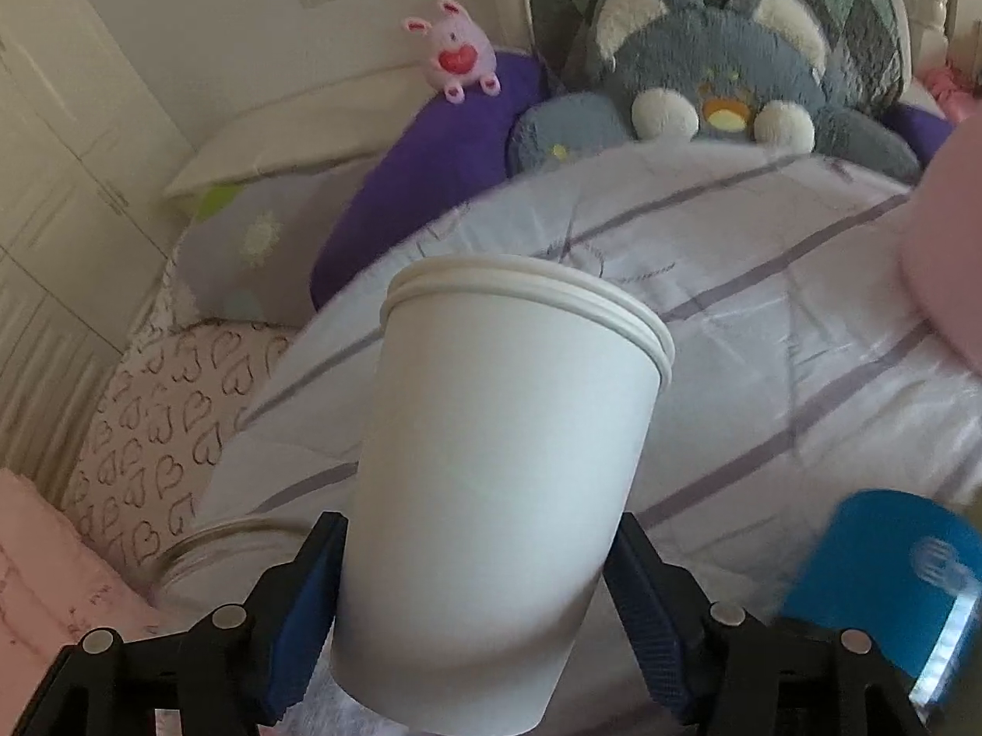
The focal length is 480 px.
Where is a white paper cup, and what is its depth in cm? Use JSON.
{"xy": [520, 372], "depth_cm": 8.2}
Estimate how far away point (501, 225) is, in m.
0.236
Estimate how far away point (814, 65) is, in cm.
42.6
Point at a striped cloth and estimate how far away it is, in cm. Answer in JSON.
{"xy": [814, 386], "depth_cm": 15.2}
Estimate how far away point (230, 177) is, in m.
0.986
